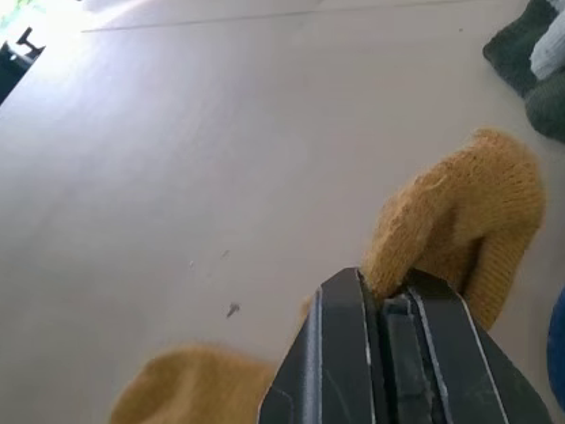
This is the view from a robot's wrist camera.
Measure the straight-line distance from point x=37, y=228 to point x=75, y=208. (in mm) 53
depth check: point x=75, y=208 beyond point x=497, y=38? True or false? True.
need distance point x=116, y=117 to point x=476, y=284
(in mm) 438
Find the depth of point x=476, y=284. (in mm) 107
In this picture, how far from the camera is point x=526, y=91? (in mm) 210
